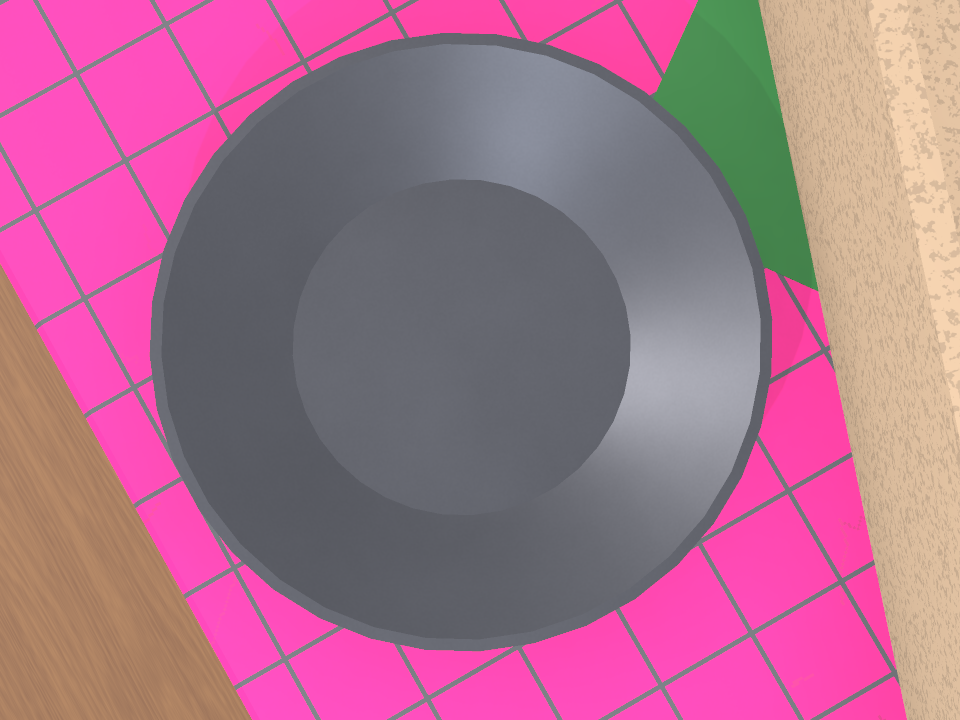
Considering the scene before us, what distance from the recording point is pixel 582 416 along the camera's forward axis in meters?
0.552

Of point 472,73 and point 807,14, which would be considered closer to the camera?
point 807,14

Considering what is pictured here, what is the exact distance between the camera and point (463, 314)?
555mm

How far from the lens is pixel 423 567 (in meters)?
0.540

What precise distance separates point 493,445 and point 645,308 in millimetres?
54

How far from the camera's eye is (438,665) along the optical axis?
1.801 ft

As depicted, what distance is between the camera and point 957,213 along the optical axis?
559mm

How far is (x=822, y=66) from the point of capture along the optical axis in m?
0.501

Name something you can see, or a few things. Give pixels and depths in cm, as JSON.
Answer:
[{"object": "plate", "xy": [461, 342], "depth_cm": 55.4}]

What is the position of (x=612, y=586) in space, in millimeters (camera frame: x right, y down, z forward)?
(34, 57, 530)

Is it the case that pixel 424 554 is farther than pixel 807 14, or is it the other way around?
pixel 424 554

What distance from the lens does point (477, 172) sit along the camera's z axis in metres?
0.558

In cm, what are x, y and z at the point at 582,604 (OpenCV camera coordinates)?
(2.6, 6.2, 52.9)

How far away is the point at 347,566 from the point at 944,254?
17.9cm

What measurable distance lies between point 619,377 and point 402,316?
0.060m

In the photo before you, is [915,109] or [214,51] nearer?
[915,109]

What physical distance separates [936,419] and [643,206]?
0.124 m

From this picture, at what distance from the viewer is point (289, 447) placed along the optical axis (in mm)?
547
